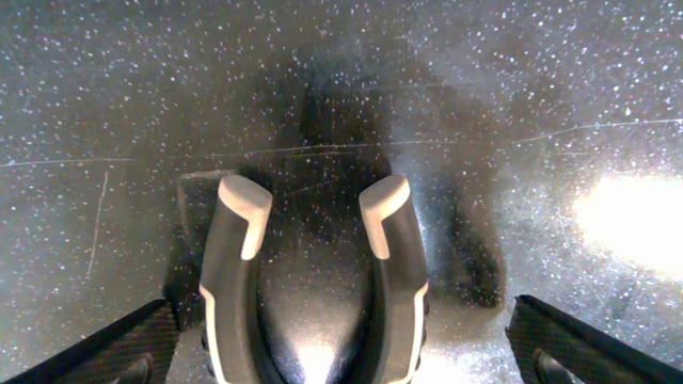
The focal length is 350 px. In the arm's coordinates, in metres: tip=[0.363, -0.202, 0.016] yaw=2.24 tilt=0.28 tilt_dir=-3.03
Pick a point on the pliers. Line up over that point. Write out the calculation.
Pliers: at (237, 276)
Where the gripper would land: (333, 315)
Error right in the image: about -0.024 m
Error up in the image: about 0.019 m
Image right, in the arm's axes = (cos(yaw), sin(yaw)) = (cos(2.24), sin(2.24)) = (-0.620, 0.784)
Image up, in the arm's axes = (-sin(yaw), cos(yaw)) = (-0.784, -0.620)
Move = error right * image right + error up * image up = -0.024 * (-0.620, 0.784) + 0.019 * (-0.784, -0.620) = (0.000, -0.031) m
New position = tip + move = (0.363, -0.202) + (0.000, -0.031) = (0.363, -0.233) m
Length of the move = sqrt(0.000^2 + (-0.031)^2) = 0.031 m
Lined up to begin with (within 0.02 m)? 0.031 >= 0.02, so no
